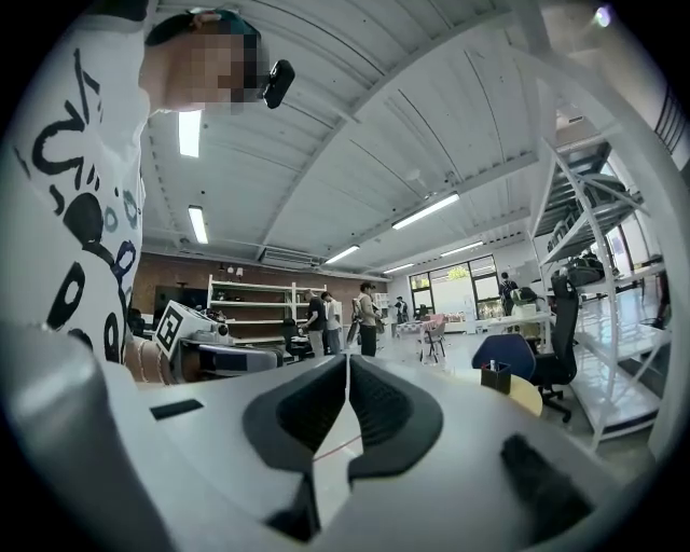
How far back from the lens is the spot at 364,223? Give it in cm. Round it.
347 centimetres

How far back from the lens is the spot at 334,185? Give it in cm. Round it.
232 centimetres

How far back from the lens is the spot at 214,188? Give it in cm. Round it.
191 centimetres

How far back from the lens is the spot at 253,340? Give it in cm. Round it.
367 centimetres

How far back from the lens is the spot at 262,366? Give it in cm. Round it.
16 centimetres

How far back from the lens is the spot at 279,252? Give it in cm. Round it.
406 centimetres

